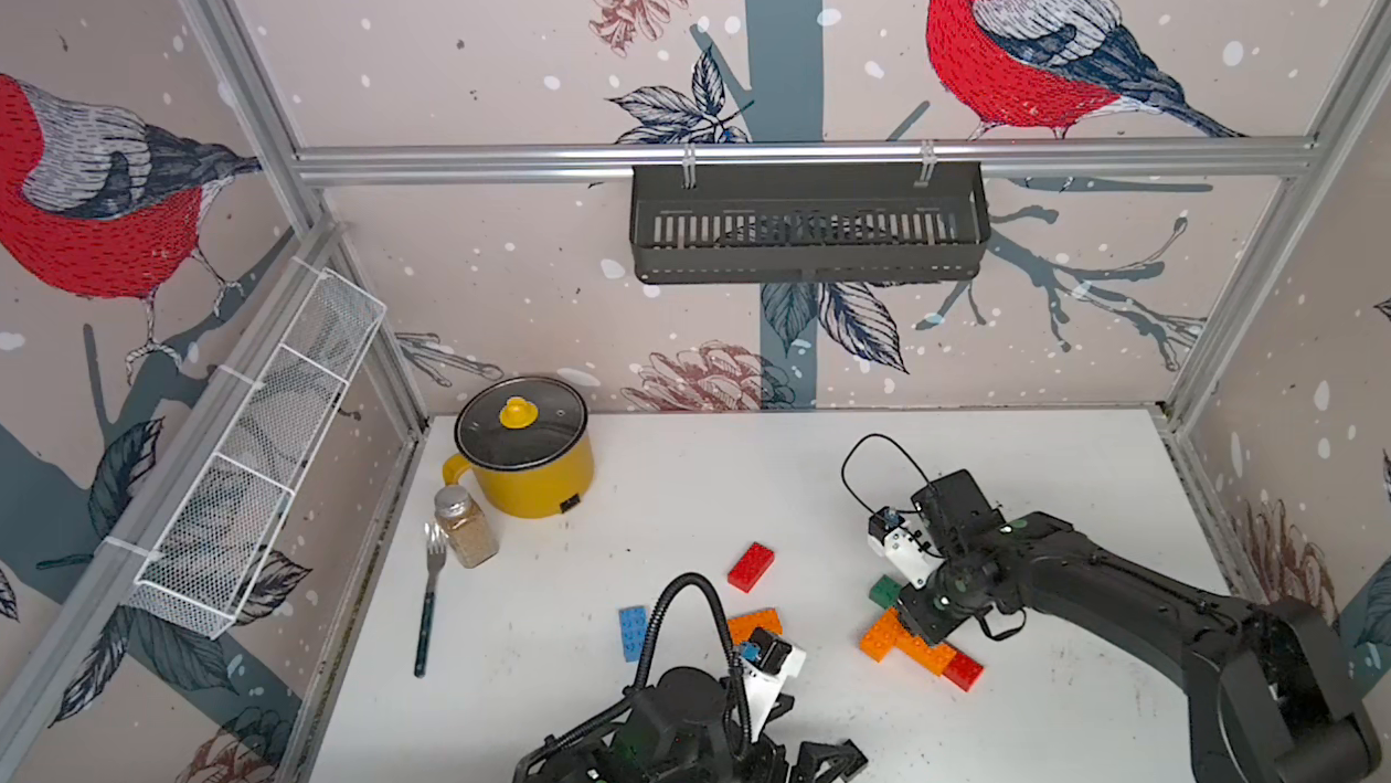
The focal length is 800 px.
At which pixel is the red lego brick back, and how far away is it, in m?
(752, 565), 1.034 m
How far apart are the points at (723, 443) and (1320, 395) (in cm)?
77.9
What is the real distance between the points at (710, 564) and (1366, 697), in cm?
76.7
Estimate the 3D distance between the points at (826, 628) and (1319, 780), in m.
0.57
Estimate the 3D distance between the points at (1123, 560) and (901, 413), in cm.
66.5
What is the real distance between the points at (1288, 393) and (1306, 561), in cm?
20.9
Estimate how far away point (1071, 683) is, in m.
0.95
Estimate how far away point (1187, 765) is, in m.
0.53
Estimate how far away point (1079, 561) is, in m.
0.63
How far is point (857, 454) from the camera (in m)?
0.83
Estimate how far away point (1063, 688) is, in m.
0.95
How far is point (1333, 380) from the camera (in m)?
0.93
